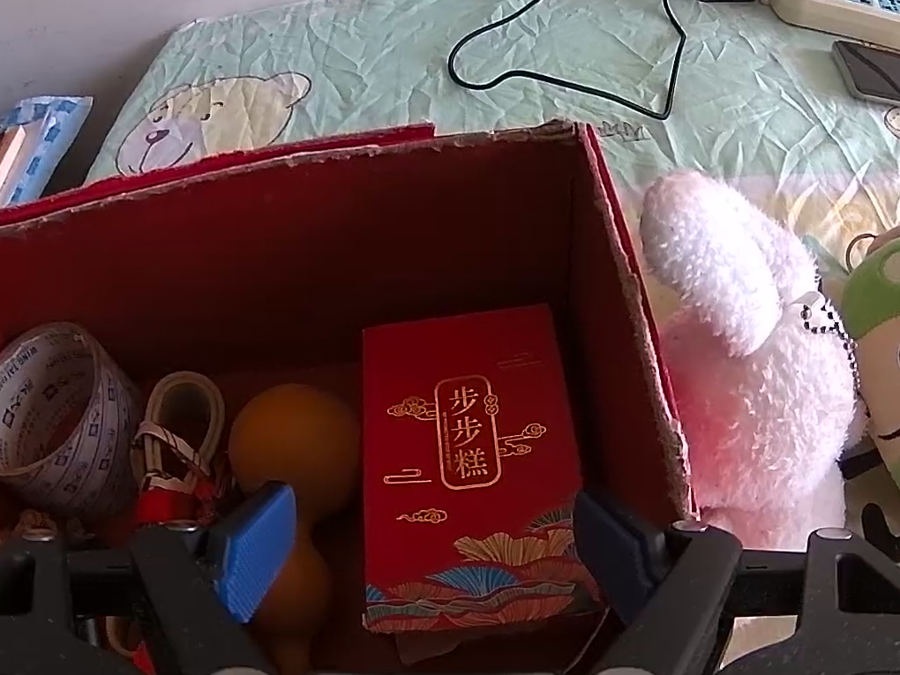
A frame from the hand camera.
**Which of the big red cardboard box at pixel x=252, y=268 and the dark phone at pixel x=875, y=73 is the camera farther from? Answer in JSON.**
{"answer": "dark phone"}

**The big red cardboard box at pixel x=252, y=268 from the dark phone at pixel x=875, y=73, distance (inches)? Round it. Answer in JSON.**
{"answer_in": 19}

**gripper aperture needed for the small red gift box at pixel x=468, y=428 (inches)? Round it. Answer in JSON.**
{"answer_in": 3}

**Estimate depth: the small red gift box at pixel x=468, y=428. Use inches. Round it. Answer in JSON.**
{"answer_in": 10}

